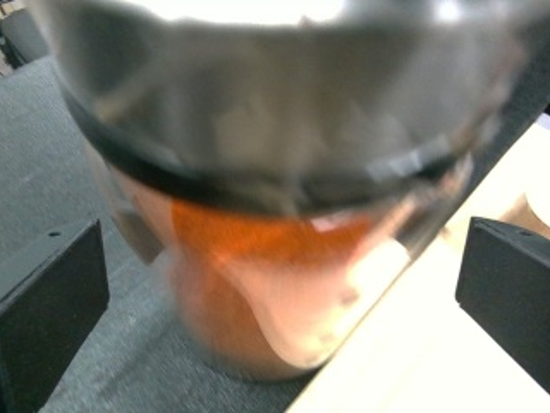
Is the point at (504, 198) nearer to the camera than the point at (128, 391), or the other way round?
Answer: the point at (128, 391)
